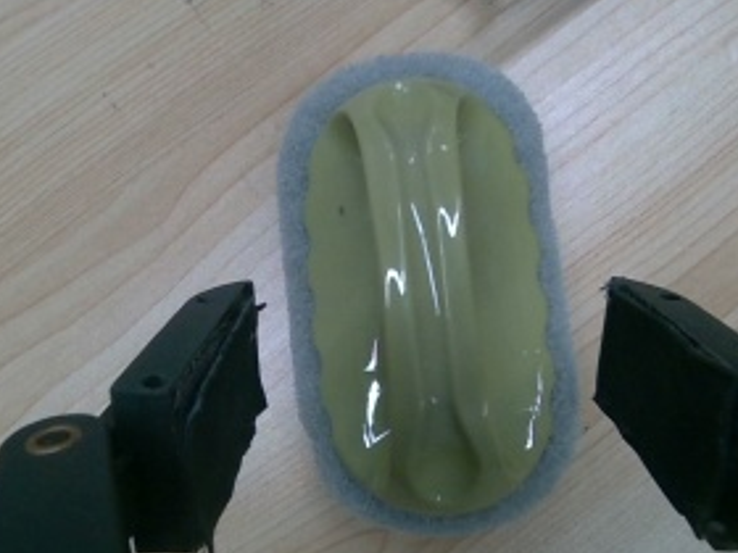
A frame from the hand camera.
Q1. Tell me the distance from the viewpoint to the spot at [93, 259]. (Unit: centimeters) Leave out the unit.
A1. 19.5

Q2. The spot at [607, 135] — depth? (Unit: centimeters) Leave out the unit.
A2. 18.5

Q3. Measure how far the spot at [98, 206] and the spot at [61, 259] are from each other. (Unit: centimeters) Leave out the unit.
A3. 2.2

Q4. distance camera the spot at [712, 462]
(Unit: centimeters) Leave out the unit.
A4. 7.3

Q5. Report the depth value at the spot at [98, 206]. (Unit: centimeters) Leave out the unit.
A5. 19.7

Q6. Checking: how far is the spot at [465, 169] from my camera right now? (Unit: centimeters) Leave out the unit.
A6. 14.8

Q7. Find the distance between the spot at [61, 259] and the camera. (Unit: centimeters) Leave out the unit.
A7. 19.6

